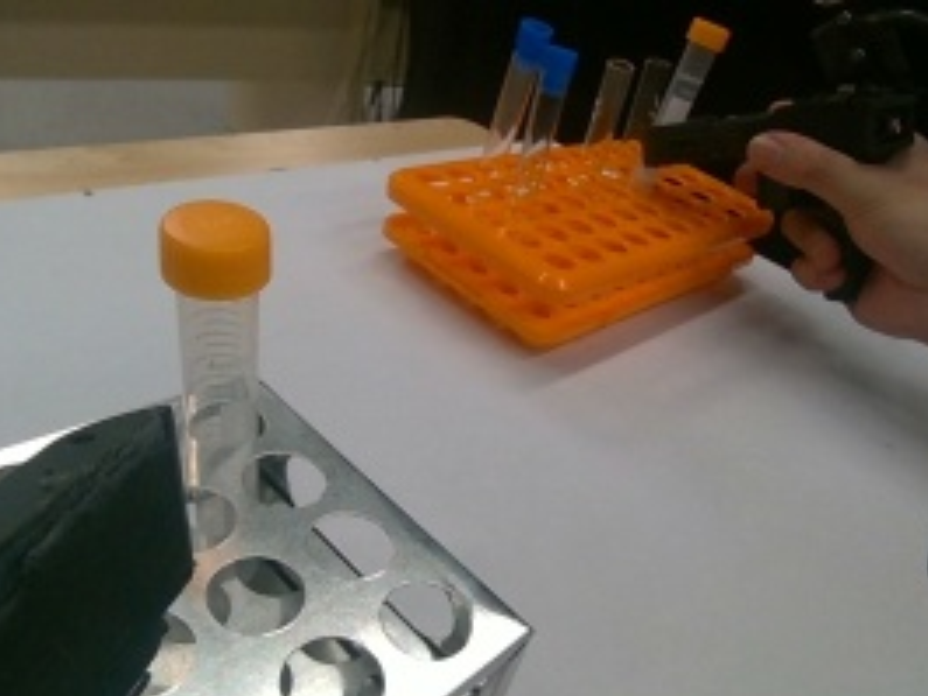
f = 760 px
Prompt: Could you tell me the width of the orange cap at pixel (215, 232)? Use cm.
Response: 1.9 cm.

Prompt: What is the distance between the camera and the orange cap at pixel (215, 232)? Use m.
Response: 0.144 m.

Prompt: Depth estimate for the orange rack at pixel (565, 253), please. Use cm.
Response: 37.0 cm.

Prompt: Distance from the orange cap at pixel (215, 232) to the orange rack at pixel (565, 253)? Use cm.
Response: 24.8 cm.

